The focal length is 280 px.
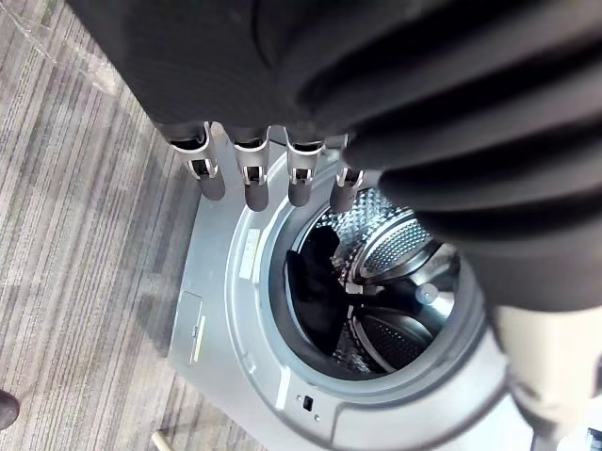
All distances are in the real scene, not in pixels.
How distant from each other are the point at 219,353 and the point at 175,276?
231mm

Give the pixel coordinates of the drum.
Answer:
(376, 273)

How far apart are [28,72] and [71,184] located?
185 mm

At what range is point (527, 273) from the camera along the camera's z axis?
0.218 feet

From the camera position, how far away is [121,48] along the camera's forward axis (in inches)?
2.71

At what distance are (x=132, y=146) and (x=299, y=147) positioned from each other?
1.869ft

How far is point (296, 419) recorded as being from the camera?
0.387 metres

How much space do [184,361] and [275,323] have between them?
28.5 centimetres

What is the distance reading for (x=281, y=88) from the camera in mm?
70

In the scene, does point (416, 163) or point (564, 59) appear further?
point (416, 163)

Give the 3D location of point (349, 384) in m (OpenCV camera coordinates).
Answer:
(0.061, 0.199, 0.349)

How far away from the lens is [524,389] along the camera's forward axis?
0.114 meters

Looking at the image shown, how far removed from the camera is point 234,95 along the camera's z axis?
77 mm

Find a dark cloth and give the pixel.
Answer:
(315,287)

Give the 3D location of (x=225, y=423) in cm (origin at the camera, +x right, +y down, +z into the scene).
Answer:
(-20.9, 54.9, 78.0)

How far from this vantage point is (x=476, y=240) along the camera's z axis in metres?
0.066

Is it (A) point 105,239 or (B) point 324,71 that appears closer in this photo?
(B) point 324,71

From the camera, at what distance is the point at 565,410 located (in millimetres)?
109

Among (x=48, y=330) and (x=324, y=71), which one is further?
(x=48, y=330)
